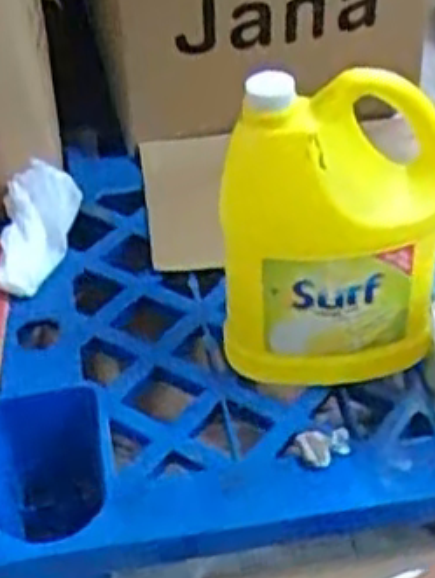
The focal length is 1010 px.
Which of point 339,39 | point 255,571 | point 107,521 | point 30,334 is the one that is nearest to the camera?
point 107,521

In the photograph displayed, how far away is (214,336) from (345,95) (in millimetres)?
326

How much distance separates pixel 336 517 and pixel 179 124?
1.894 ft

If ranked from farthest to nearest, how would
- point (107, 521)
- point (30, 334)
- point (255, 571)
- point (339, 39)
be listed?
1. point (339, 39)
2. point (30, 334)
3. point (255, 571)
4. point (107, 521)

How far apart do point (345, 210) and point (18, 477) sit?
439 mm

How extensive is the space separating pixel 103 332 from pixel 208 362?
0.397ft

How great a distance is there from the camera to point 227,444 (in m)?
0.977

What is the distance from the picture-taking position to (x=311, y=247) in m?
0.896

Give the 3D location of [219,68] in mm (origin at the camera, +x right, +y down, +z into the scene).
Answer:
(1, -265, 1252)

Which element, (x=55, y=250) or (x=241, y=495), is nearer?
(x=241, y=495)

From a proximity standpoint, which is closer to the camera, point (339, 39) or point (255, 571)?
point (255, 571)

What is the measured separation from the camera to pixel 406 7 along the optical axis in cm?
128.1

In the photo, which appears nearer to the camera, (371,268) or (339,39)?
(371,268)

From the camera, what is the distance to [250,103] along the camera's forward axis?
2.784ft

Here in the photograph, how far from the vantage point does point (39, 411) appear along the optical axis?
1026 millimetres

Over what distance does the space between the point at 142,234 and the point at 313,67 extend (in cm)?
29.6

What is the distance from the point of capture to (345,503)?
2.960 ft

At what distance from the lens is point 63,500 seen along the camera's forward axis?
1059 mm

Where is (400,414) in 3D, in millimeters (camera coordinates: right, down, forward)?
(176, 121, 974)

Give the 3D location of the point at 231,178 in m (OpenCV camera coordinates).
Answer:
(0.012, -0.096, 0.901)

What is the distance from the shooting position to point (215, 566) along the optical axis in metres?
0.982

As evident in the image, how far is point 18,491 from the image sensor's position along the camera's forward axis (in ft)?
3.412

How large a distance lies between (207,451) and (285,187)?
0.267 m
